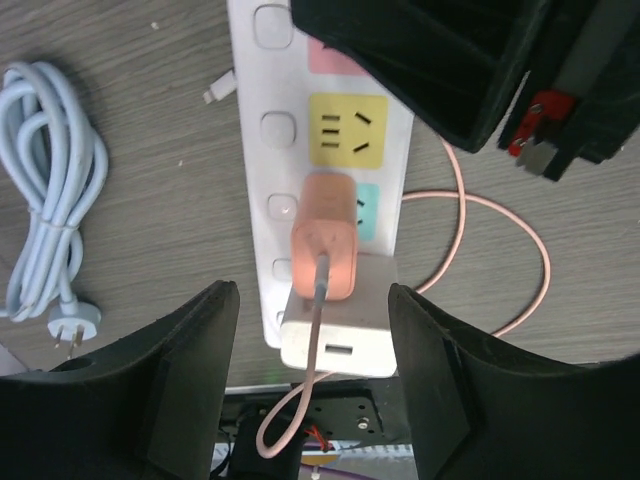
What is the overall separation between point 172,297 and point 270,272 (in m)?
0.115

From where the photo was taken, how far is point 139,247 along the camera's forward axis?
0.277 meters

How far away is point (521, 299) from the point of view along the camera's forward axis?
0.856 ft

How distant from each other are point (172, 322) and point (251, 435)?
285 millimetres

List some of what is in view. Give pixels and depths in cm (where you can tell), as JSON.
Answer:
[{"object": "pink cable", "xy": [517, 218]}, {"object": "power strip", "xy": [262, 131], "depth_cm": 18.0}, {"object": "white plug", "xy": [335, 324], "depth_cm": 16.9}]

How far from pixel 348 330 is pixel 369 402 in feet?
0.679

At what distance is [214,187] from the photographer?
0.240 meters

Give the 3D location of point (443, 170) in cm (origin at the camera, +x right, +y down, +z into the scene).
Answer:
(6.7, -3.9, 21.5)

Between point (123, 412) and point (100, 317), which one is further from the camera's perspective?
point (100, 317)

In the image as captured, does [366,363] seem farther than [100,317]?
No

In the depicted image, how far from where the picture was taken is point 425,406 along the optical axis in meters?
0.099

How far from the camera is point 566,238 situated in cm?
23.0

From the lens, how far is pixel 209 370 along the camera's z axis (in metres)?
0.111

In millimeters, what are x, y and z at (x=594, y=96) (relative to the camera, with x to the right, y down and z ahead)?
(49, -26, 69)

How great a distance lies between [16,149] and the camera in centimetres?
21.7

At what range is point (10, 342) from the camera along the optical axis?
0.368 meters

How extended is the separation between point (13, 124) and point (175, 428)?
21.1 cm

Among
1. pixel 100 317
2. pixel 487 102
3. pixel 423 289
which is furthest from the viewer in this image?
pixel 100 317
